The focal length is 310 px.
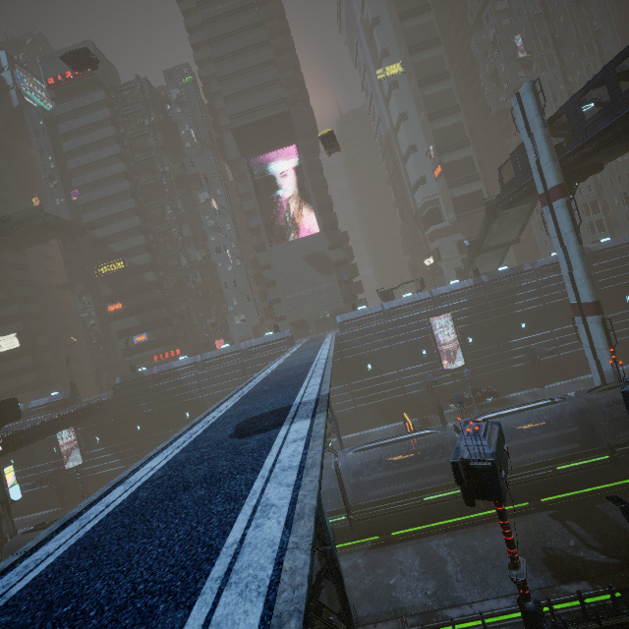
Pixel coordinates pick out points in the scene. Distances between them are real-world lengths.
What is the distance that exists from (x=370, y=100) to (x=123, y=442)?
269 feet

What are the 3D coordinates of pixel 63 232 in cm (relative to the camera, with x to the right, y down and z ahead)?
(-3835, -1253, 4803)

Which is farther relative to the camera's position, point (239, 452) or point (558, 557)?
point (558, 557)

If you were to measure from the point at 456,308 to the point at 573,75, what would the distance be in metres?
47.2

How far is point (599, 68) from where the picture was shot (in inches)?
1923

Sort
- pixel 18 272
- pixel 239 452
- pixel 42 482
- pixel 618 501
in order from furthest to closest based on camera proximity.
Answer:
pixel 18 272 → pixel 42 482 → pixel 618 501 → pixel 239 452

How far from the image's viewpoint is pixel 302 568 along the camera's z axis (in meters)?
3.01

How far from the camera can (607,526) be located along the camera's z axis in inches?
691

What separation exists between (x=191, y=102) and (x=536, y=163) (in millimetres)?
52159

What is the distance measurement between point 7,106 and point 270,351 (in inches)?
2714

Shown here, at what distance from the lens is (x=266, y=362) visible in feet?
127

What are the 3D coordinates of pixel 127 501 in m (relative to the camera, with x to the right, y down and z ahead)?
(-3.43, 3.43, 5.77)

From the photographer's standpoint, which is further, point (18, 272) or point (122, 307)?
point (18, 272)

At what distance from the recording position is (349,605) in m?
11.1

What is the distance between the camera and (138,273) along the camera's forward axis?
1969 inches

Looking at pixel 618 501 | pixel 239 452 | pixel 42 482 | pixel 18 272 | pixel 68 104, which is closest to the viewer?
pixel 239 452

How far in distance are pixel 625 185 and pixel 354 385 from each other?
52905mm

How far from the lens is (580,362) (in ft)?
118

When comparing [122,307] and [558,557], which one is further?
[122,307]

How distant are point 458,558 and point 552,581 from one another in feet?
14.6

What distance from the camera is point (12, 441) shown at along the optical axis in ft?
95.0

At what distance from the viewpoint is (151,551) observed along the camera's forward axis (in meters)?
4.00

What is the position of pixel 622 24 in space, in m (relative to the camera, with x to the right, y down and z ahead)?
(57.16, -53.88, 58.34)
